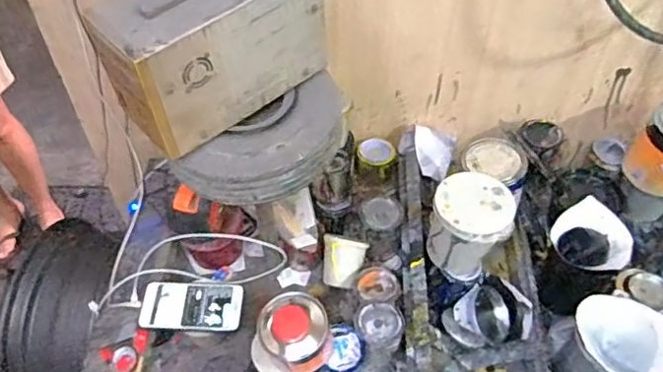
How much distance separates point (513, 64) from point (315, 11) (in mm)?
457

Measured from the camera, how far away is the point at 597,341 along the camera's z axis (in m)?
0.879

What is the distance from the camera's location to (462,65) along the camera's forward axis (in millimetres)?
1035

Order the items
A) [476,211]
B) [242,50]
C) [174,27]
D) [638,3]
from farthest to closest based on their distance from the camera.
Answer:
[638,3] → [476,211] → [242,50] → [174,27]

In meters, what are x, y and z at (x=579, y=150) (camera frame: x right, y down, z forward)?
(0.462, -0.068, 1.129)

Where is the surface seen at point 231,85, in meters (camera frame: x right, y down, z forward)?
(-0.119, -0.119, 0.681)

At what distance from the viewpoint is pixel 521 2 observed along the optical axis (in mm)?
938

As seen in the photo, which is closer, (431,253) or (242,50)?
(242,50)

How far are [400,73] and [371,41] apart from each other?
89 mm

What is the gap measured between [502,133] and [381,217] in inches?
9.97

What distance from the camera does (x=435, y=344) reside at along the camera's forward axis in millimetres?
958

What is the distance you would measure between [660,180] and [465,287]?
383 millimetres

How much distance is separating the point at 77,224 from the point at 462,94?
918 mm

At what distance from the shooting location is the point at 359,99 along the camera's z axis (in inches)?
43.59

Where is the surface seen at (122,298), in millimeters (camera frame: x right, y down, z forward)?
(-370, 198, 1016)

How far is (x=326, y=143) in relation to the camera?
729mm

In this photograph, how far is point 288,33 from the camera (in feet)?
2.293

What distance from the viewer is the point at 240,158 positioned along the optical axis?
2.353 ft

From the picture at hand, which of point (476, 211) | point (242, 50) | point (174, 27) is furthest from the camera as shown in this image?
point (476, 211)

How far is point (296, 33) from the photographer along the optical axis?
2.325ft

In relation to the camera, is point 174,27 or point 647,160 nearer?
point 174,27

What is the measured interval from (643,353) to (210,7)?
0.731 m
